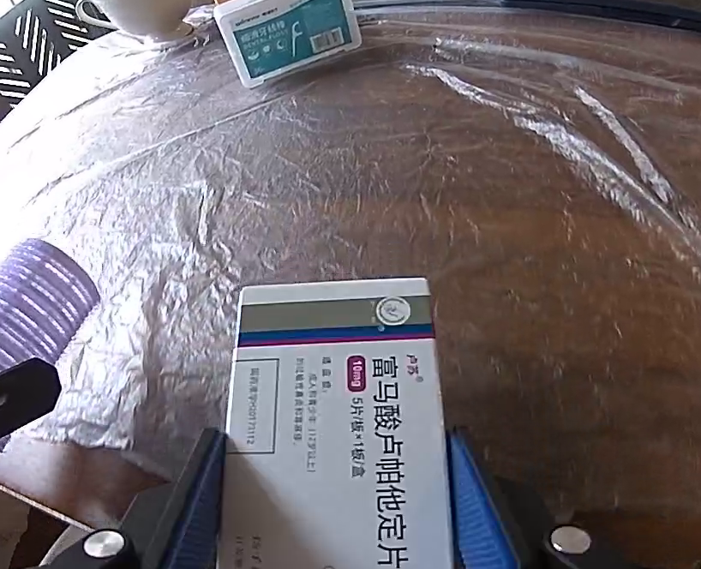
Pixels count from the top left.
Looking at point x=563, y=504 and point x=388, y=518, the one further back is point x=563, y=504.
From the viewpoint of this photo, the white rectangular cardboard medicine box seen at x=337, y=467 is 10.9 centimeters away.
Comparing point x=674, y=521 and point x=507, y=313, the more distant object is point x=507, y=313.
